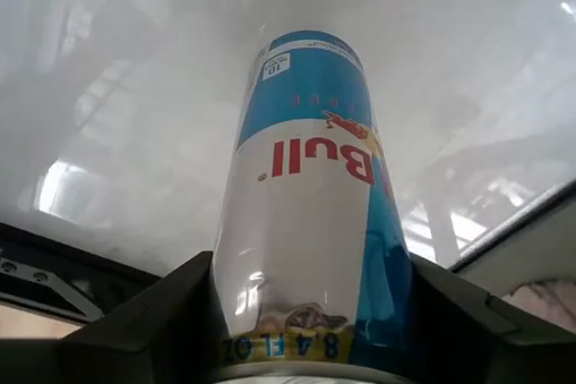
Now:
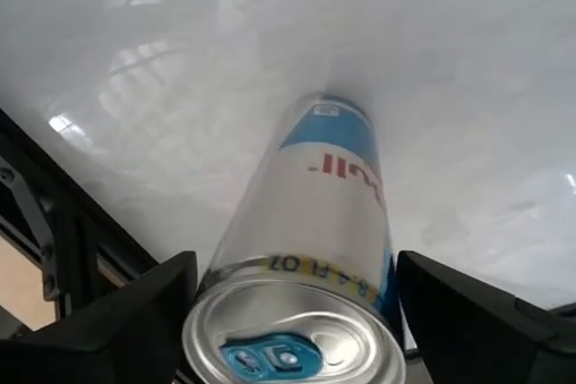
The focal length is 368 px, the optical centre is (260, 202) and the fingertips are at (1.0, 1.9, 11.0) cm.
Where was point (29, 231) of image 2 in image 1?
[77, 309]
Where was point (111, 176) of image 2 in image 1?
[122, 238]
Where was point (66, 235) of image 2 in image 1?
[109, 302]
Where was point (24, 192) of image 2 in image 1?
[60, 284]
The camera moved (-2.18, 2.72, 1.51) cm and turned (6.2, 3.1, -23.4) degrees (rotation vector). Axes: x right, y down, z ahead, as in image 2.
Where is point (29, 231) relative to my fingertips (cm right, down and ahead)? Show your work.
Match in image 1: (77, 309)
Lens distortion: small
Without the rotation = (77, 309) rotated by (-6.2, -3.1, 23.4) degrees = (9, 265)
Disparity in y = 265 - 231 = 34 px
Pixels from centre = 265 - 202 = 63 px
Depth = (focal length · move down - pixels from centre · move ahead) / disparity = (368 · 2.72 - 63 · 1.51) / 34 = (1000.96 - 95.13) / 34 = 905.83 / 34 = 26.6 cm
Right of the camera = (x - centre x) · depth / focal length = (29 - 260) · 26.6 / 368 = -16.7 cm
Down from the camera = (y - centre y) · depth / focal length = (231 - 202) · 26.6 / 368 = 2.1 cm
Offset = (right, down, depth) - fingertips = (-16.7, 2.1, 26.6) - (1.0, 1.9, 11.0) = (-17.7, 0.2, 15.6) cm
Between the fingers? no
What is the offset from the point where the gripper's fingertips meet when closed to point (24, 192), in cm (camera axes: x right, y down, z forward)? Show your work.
Match in image 1: (60, 284)
Lens distortion: small
Without the rotation = (60, 284) rotated by (-6.2, -3.1, 23.4) degrees = (4, 233)
Disparity in y = 233 - 192 = 41 px
Pixels from centre = 233 - 202 = 31 px
Depth = (focal length · move down - pixels from centre · move ahead) / disparity = (368 · 2.72 - 31 · 1.51) / 41 = (1000.96 - 46.81) / 41 = 954.15 / 41 = 23.3 cm
Right of the camera ≈ -15.2 cm
Down from the camera ≈ -0.7 cm
Offset = (right, down, depth) - fingertips = (-15.2, -0.7, 23.3) - (1.0, 1.9, 11.0) = (-16.2, -2.6, 12.3) cm
Between the fingers? no
